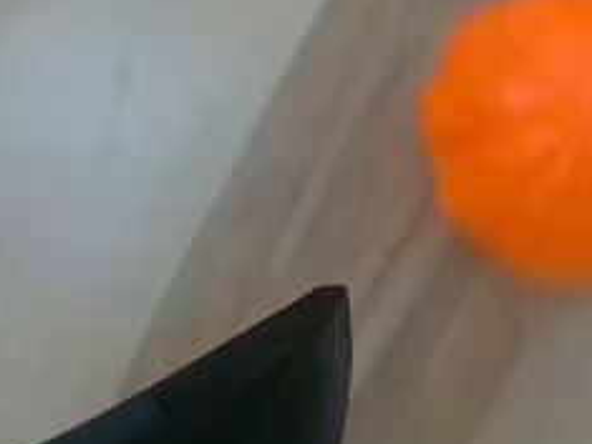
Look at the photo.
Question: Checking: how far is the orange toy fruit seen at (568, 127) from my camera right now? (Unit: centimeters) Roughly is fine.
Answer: About 12 cm from the camera.

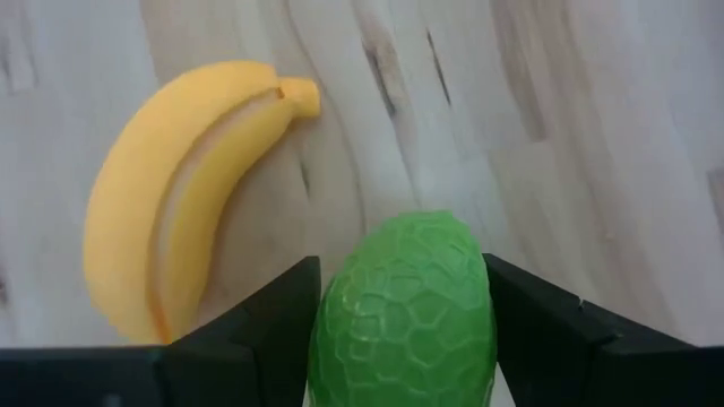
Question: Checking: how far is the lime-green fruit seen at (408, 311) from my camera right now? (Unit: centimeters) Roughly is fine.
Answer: About 7 cm from the camera.

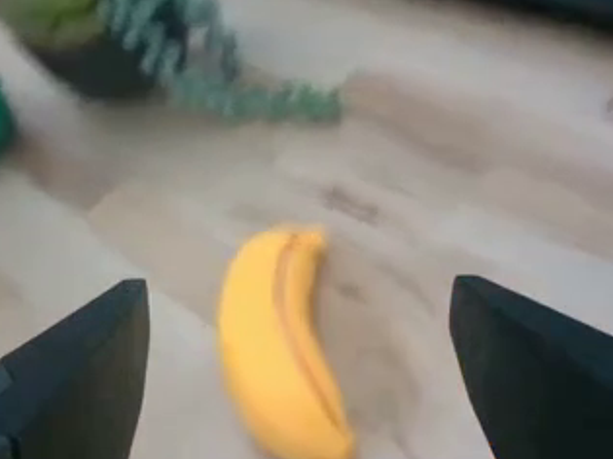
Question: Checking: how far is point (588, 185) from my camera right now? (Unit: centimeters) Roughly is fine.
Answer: About 27 cm from the camera.

